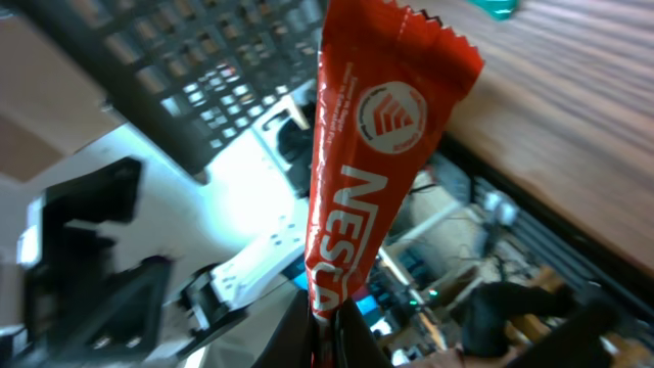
Can you estimate how far point [276, 121] is from the sachet @ [369, 163]? (Unit: m) Approx. 2.283 metres
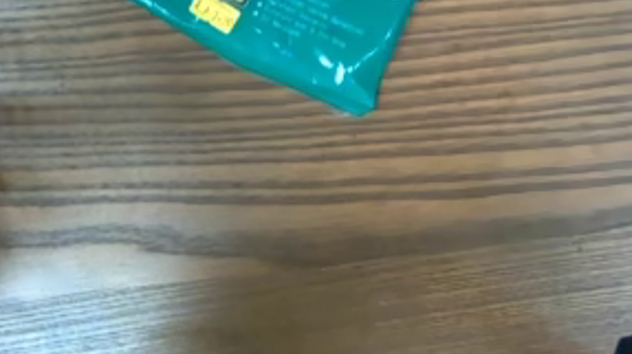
Can you estimate how far point [390, 117] is from point [619, 284]? (Unit: m) Approx. 0.151 metres
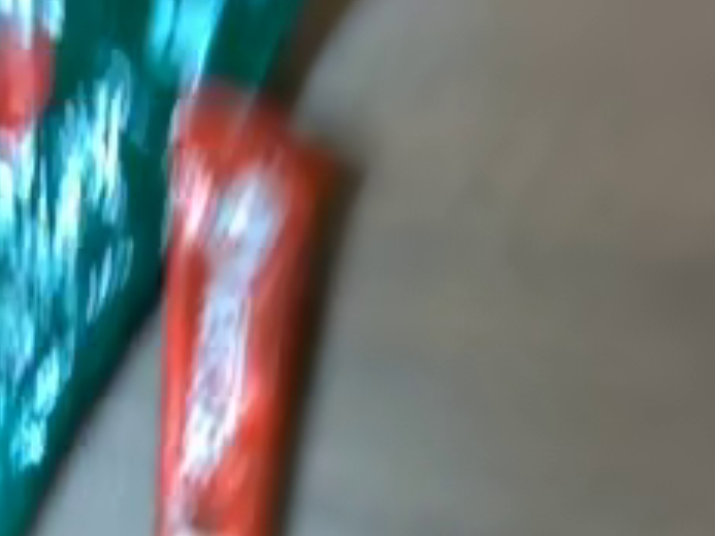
Can you estimate how far point [91, 404] is from point [580, 187]? (Unit: m) Approx. 0.125 metres
